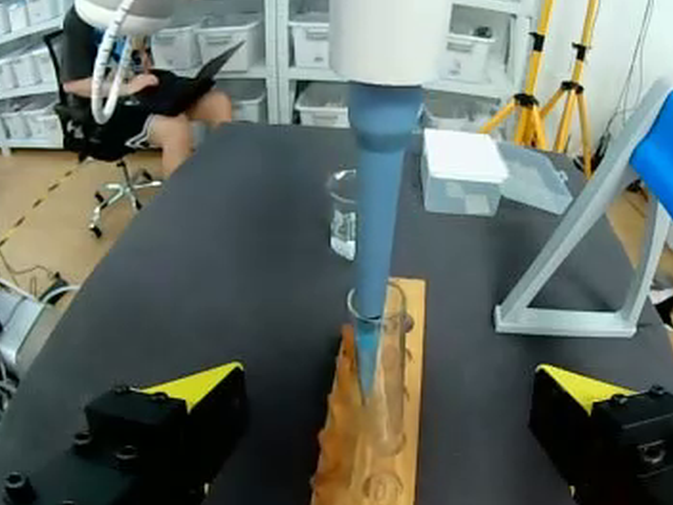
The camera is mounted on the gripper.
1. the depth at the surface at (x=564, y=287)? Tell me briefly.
Approximately 0.41 m.
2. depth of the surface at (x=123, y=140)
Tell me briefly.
That's 1.36 m.
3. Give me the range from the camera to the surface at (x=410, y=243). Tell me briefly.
It's about 0.48 m away.
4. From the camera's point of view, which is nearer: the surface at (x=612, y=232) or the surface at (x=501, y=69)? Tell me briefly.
The surface at (x=612, y=232), it seems.
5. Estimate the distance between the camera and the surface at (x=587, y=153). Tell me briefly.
Looks like 1.83 m.
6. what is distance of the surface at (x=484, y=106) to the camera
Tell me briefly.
It's 1.97 m away.
